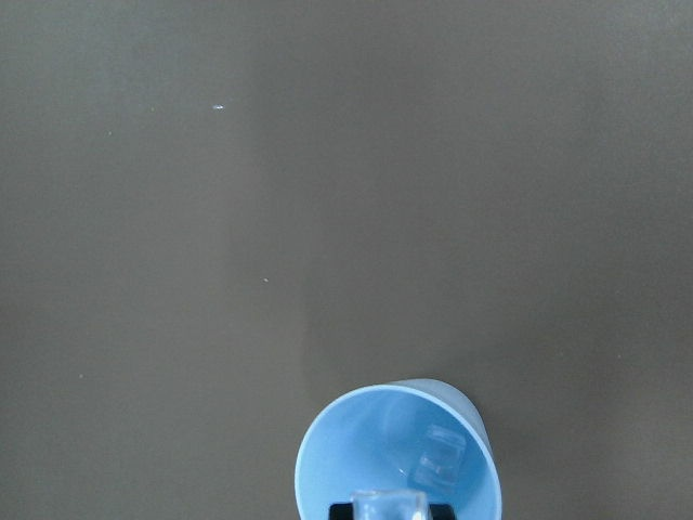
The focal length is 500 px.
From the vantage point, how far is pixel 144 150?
336 millimetres

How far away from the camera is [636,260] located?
235 millimetres

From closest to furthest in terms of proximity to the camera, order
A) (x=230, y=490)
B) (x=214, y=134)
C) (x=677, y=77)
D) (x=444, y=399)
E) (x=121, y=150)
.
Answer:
(x=444, y=399), (x=677, y=77), (x=230, y=490), (x=214, y=134), (x=121, y=150)

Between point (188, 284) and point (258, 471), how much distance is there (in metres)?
0.120

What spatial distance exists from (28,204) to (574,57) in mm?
372

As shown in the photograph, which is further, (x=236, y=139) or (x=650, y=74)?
(x=236, y=139)

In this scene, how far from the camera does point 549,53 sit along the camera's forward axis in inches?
10.06

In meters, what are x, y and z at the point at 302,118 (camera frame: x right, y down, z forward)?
(-0.027, -0.084, 0.299)

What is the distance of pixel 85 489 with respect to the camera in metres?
0.330

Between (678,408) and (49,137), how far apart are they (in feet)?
1.390

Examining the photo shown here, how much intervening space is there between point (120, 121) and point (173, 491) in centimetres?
24.5

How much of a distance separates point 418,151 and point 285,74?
0.099m

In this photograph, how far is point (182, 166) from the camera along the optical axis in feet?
1.065

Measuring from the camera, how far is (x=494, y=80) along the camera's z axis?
264 millimetres

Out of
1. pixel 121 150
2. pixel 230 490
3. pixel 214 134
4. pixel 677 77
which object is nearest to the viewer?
pixel 677 77

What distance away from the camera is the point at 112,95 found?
0.349 m

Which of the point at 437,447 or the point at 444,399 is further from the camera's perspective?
the point at 437,447

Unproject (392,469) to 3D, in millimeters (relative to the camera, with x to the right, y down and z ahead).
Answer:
(23, 108, 255)

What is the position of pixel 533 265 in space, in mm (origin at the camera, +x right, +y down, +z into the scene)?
(93, 4, 250)

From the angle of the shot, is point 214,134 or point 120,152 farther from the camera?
point 120,152

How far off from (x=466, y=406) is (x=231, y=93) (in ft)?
0.761

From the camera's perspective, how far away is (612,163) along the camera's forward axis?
0.242 meters

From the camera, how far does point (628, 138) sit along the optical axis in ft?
0.789
